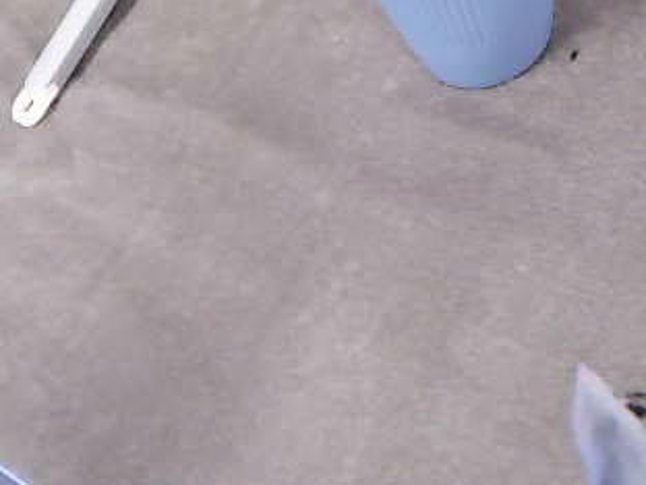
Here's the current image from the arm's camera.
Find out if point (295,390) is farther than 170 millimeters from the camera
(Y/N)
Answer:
Y
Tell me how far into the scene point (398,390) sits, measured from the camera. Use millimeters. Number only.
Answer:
350
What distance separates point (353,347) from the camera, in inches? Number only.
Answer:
14.2
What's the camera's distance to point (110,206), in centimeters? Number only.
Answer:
42.2
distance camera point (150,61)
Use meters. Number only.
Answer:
0.449
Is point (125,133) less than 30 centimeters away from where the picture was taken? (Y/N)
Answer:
N
